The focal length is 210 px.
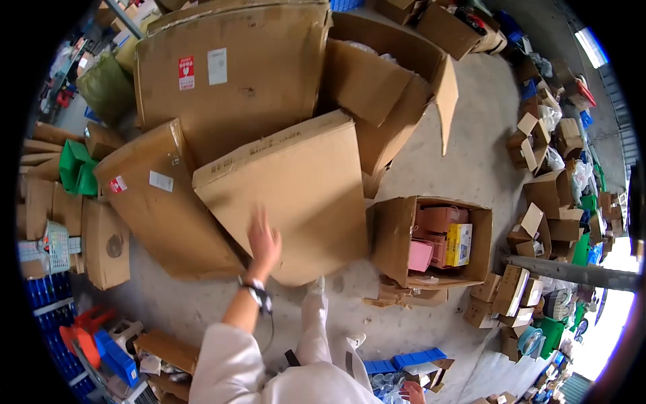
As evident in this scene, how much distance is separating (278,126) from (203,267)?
90.9 centimetres

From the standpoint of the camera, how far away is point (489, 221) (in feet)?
2.586

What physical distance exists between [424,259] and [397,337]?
0.720 metres

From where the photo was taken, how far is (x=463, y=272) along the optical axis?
35.26 inches

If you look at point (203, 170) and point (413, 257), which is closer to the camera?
point (203, 170)

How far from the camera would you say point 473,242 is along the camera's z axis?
849mm

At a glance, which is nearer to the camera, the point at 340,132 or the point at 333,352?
the point at 340,132

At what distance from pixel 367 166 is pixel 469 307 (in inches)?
55.07

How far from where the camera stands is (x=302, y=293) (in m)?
1.175

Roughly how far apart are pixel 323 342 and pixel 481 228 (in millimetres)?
892

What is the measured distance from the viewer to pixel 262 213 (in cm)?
57.8

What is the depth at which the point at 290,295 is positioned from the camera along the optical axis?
1.189 metres

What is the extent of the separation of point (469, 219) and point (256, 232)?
1005 mm

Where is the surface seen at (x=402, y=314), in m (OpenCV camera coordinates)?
(0.496, 0.710, 1.201)

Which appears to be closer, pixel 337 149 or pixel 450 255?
pixel 337 149

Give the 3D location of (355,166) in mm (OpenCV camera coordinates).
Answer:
(94, -149, 726)

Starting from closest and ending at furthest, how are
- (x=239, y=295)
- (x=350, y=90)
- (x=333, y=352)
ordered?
(x=239, y=295), (x=350, y=90), (x=333, y=352)

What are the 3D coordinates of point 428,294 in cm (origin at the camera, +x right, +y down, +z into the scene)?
(57.3, 49.7, 102.0)

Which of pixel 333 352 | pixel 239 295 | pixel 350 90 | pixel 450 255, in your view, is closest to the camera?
pixel 239 295

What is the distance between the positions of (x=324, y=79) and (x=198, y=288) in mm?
1322

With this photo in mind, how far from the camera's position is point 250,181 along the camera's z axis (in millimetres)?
614

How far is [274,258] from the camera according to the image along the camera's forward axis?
0.556m

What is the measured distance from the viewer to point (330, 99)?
0.612m
